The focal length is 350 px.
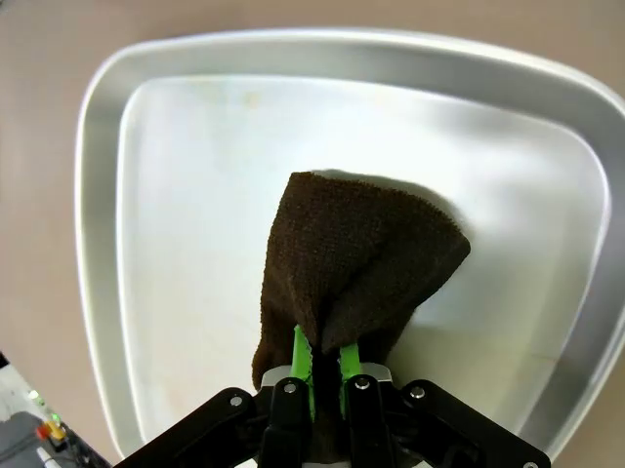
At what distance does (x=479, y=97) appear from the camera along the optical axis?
0.120 meters

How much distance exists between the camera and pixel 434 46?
0.357 feet

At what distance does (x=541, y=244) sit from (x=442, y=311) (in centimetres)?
5.2

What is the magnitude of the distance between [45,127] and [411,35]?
304mm

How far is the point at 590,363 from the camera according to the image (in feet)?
0.375

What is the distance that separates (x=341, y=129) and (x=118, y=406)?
0.275 metres

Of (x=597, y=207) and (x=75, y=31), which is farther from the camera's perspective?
(x=75, y=31)

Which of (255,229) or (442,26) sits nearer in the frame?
(442,26)

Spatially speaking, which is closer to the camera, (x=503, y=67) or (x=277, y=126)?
(x=503, y=67)

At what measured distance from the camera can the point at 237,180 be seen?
0.173 meters

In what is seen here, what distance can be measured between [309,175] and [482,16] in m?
0.102

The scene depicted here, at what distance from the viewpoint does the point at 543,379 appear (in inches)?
5.24

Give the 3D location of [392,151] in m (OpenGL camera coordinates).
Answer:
(0.033, 0.036, -0.141)

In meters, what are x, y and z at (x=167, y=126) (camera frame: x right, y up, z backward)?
(-0.081, 0.064, -0.183)

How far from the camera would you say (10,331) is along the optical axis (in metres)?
0.407

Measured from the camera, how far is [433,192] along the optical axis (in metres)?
0.138

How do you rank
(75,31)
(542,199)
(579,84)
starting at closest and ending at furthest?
(579,84) → (542,199) → (75,31)

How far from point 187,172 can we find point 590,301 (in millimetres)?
207

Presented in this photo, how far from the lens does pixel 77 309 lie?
271 mm

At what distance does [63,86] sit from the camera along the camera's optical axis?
8.75 inches

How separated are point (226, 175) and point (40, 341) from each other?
37.6cm

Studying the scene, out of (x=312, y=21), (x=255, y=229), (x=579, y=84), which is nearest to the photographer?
(x=579, y=84)

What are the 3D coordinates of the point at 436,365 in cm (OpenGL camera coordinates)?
(5.8, -5.8, -15.3)
